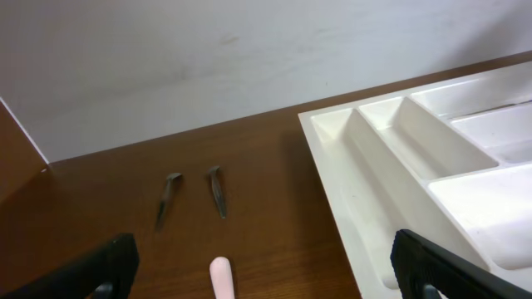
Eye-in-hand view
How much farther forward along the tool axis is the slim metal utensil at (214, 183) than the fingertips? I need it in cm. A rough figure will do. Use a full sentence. In the gripper's forward direction, the gap from the tips to the slim metal utensil at (214, 183) measures 29 centimetres.
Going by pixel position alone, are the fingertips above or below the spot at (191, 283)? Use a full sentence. In the frame, the fingertips are above the spot at (191, 283).
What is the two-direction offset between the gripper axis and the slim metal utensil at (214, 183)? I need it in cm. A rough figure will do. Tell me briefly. Go 8 centimetres left and 16 centimetres down.
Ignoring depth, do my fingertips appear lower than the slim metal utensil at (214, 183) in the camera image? Yes.
